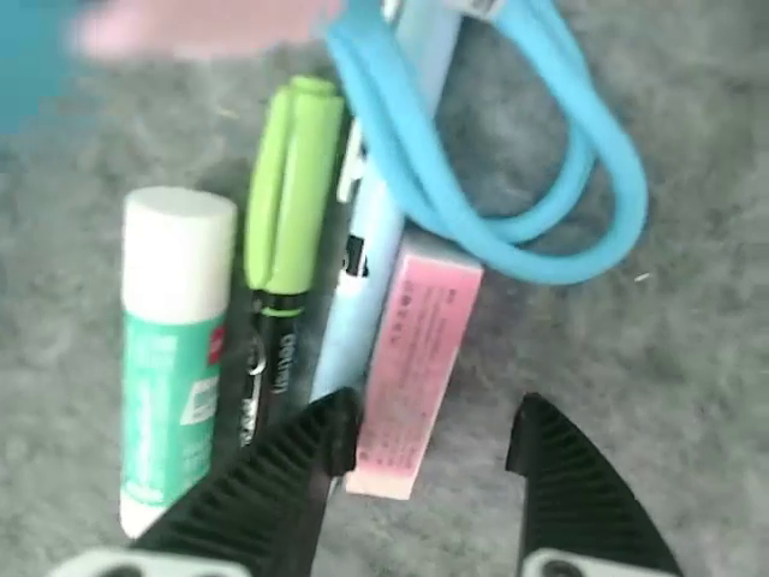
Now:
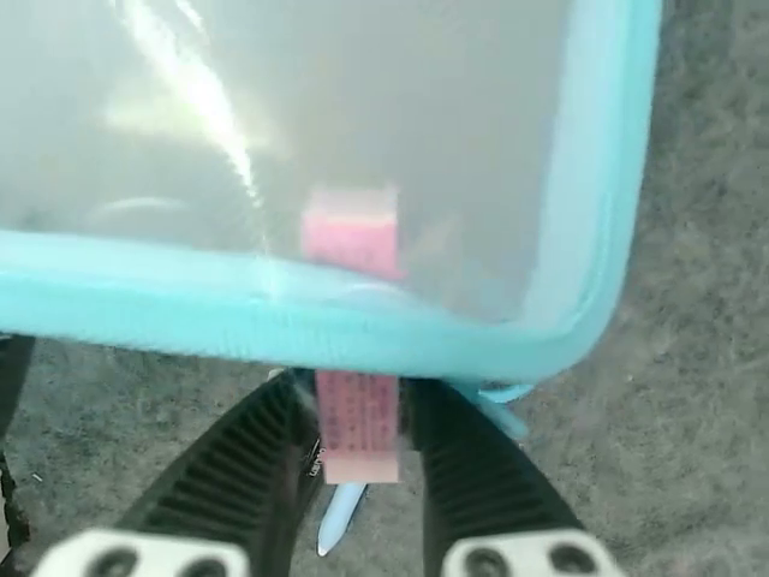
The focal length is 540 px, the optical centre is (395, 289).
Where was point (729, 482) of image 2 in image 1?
out of view
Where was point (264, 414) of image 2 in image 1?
on the gripper
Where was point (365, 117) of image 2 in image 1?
out of view
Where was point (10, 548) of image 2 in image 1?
out of view
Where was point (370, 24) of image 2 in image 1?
out of view
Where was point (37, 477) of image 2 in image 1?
out of view
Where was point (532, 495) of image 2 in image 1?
on the gripper
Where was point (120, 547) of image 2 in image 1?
on the gripper
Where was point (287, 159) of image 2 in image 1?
out of view
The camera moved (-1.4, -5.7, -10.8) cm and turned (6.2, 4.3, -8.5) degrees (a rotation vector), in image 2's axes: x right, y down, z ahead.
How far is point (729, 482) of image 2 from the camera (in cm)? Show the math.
Match in image 1: out of view, so can't triangulate
Depth by eye ~ 23.1 cm
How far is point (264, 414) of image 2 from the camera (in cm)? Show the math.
Match in image 1: it moves with the camera, so can't triangulate
Depth by eye ~ 10.7 cm
